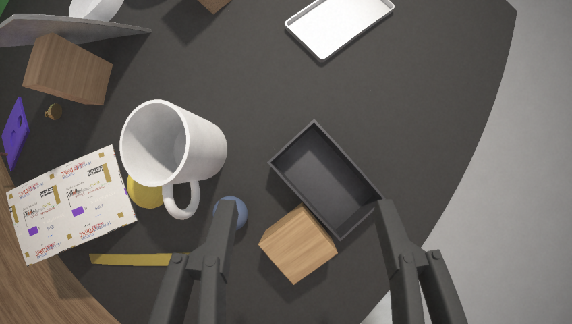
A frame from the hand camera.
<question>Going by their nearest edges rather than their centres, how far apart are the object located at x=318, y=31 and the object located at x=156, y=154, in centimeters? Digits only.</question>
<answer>14.6</answer>
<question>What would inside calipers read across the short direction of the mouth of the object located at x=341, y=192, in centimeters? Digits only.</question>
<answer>6.0</answer>
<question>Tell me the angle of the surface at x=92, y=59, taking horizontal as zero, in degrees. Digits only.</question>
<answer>90</answer>
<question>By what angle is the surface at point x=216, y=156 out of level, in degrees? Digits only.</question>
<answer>90</answer>
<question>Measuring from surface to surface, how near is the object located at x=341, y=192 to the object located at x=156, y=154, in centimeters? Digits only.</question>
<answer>5.5</answer>
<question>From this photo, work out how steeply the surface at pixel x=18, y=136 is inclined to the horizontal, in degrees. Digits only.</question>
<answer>5</answer>
